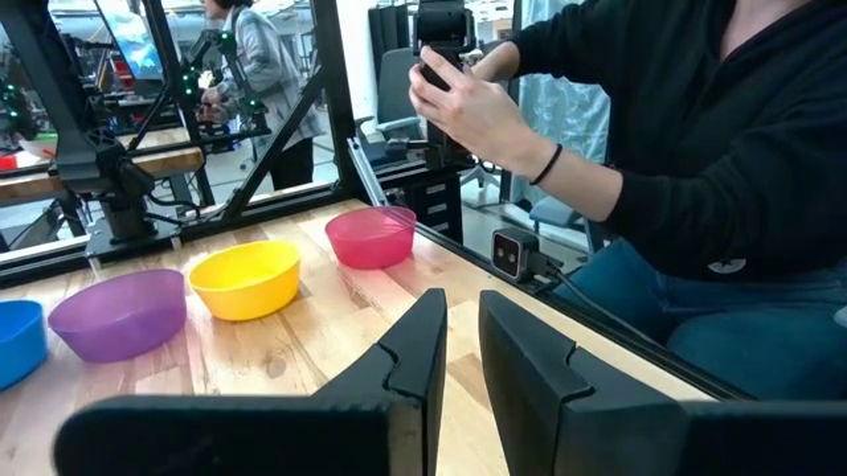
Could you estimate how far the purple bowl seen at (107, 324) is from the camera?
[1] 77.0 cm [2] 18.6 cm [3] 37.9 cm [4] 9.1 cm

[3] 37.9 cm

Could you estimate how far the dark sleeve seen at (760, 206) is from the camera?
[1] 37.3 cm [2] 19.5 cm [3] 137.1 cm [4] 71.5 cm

[1] 37.3 cm

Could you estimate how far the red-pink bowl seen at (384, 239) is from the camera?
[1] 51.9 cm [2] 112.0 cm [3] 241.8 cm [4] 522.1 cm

[1] 51.9 cm

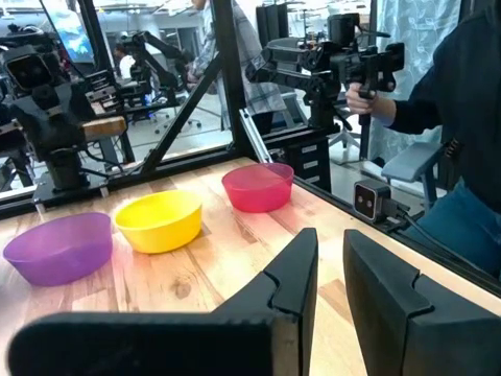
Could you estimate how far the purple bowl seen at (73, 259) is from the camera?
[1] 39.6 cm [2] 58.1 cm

[1] 39.6 cm

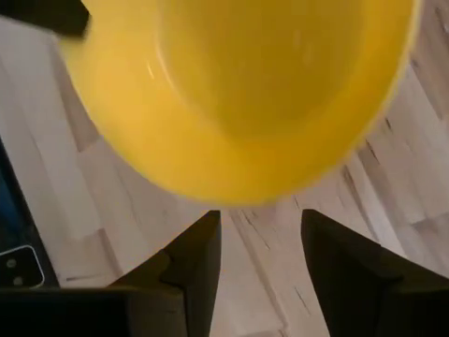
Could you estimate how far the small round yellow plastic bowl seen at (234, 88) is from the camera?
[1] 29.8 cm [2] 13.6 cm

[2] 13.6 cm

